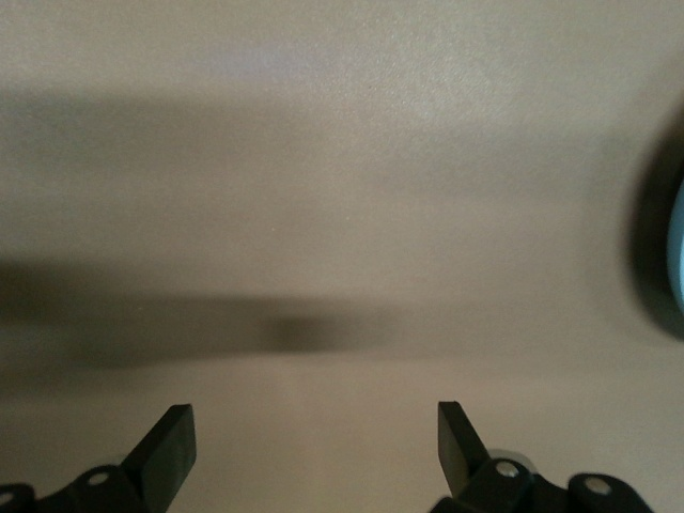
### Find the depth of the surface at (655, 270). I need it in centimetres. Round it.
24

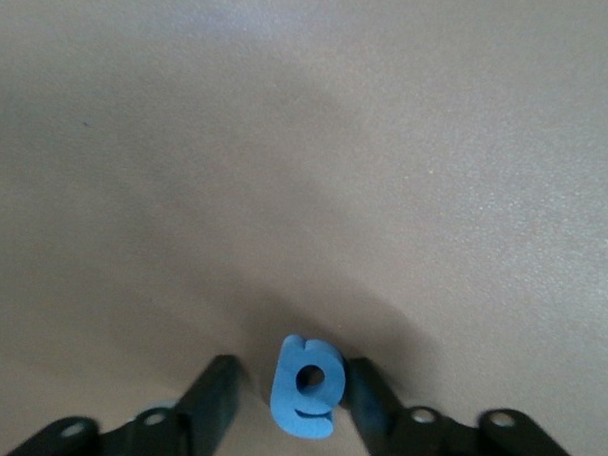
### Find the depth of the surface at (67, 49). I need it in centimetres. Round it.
14

